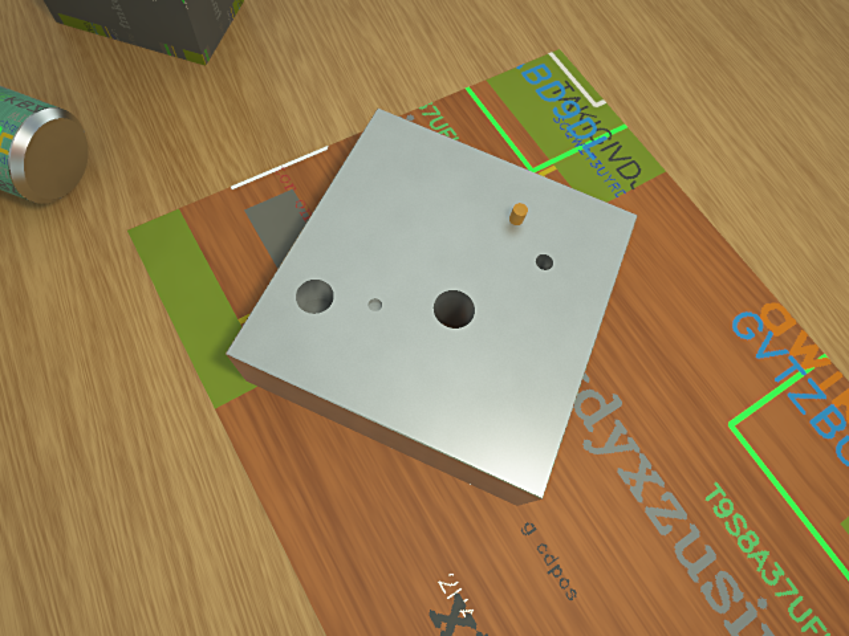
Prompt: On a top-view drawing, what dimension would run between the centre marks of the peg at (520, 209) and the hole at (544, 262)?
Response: 2.8 cm.

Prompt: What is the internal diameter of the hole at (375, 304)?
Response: 0.7 cm.

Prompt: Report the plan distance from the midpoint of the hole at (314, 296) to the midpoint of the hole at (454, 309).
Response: 6.7 cm.

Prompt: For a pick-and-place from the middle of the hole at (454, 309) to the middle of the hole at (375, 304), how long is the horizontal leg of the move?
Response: 3.8 cm.

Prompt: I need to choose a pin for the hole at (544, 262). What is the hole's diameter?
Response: 0.9 cm.

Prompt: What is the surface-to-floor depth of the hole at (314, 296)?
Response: 2.3 cm.

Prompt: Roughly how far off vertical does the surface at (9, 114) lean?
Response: 85°.

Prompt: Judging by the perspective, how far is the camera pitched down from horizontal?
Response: 67°.

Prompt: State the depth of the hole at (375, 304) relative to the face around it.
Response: 0.4 cm.

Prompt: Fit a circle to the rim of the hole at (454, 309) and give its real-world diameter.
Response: 2.0 cm.

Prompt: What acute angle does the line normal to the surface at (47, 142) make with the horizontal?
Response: 0°.

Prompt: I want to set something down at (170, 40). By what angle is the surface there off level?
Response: 90°.

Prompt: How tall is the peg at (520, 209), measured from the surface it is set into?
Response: 0.9 cm.

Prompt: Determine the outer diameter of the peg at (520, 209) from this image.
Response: 0.8 cm.

